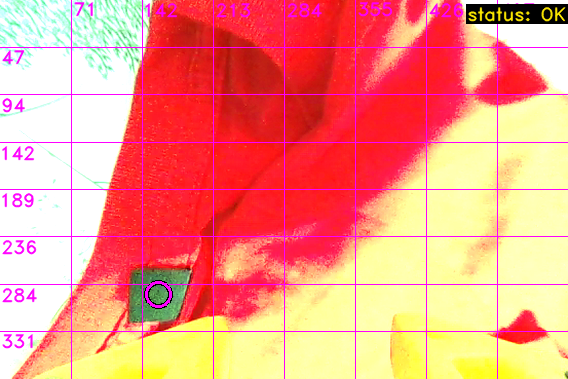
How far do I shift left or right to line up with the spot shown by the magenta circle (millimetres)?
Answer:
About 44 millimeters left.
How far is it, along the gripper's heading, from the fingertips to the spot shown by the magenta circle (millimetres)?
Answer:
21 millimeters ahead.
